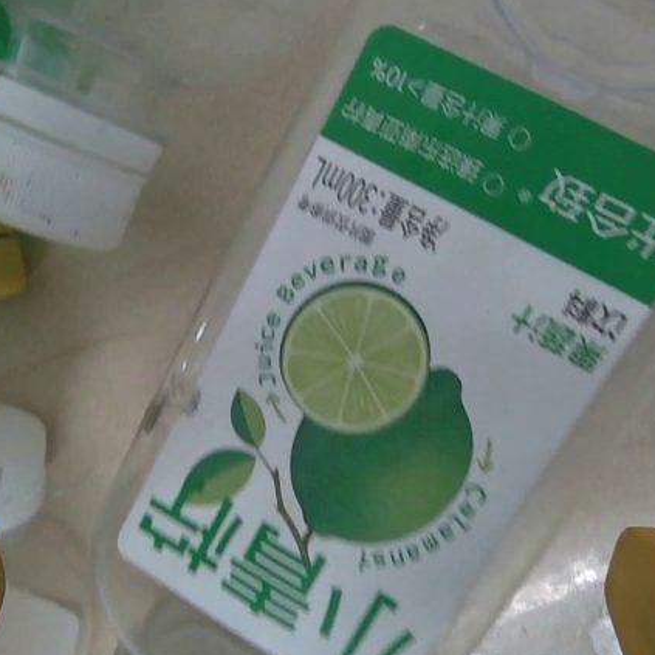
In the gripper's own frame, what is the left/right and up/down move toward the lime-labelled bottle at (428, 355)? In metres, please. -> Right by 0.018 metres, then up by 0.031 metres
Ignoring left-right and up-down, how far ahead of the fingers along the tool axis is the lime-labelled bottle at (428, 355)? In metres, please. -> Roughly 0.009 metres
